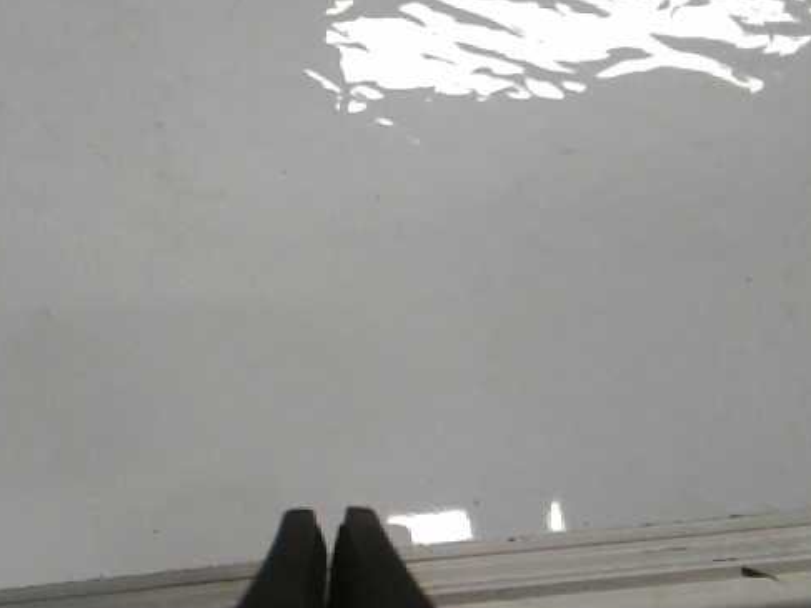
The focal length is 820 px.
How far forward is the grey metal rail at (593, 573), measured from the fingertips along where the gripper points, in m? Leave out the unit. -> 0.036
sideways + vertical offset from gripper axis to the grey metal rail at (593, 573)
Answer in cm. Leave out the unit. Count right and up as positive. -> +5.3, -2.8
